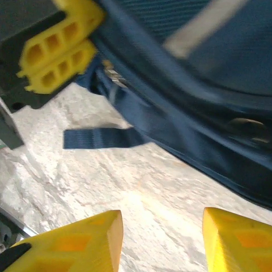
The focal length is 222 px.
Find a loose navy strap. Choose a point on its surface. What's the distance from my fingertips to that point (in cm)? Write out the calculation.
Where the fingertips would meet: pixel (163, 220), depth ≈ 9.4 cm
Loose navy strap: pixel (100, 137), depth ≈ 26.3 cm
Forward = object depth − fingertip depth = 26.3 − 9.4 = 16.9 cm
Right of the fingertips ≈ -7.3 cm
Down from the fingertips ≈ -3.3 cm
Distance = √(forward² + right² + down²) = √(16.9² + (-7.3)² + (-3.3)²) = 18.7 cm
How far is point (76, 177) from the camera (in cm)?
28.4
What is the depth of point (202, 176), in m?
0.221
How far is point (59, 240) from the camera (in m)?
0.069
